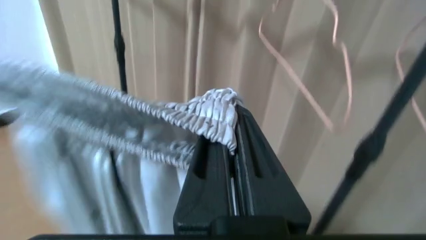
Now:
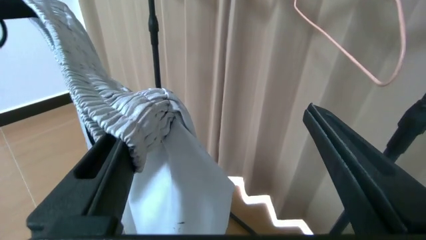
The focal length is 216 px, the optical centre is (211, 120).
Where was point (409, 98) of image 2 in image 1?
[364, 121]
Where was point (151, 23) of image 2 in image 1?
[117, 41]
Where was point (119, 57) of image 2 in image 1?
[86, 71]
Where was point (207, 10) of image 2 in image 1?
[176, 30]
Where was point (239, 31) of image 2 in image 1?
[208, 51]
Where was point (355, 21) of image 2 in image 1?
[315, 49]
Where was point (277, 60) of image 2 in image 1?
[246, 81]
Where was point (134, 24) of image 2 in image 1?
[102, 38]
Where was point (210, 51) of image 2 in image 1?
[179, 69]
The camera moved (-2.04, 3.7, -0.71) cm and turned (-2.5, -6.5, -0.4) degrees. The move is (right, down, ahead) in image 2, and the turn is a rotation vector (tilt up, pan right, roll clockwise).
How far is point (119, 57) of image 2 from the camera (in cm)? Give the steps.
In image 1: (86, 71)
Lens distortion: small
With the camera's turn undone = (86, 71) rotated by (2.5, 6.5, 0.4) degrees = (116, 63)
Shift in y = 63 − 57 = 6 px, too small to triangulate
Depth by eye ≈ 129.4 cm
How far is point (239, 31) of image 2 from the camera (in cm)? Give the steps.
In image 1: (208, 51)
Lens distortion: small
With the camera's turn undone = (208, 51) rotated by (2.5, 6.5, 0.4) degrees = (233, 40)
Shift in y = 40 − 31 = 9 px, too small to triangulate
Depth by eye ≈ 71.9 cm
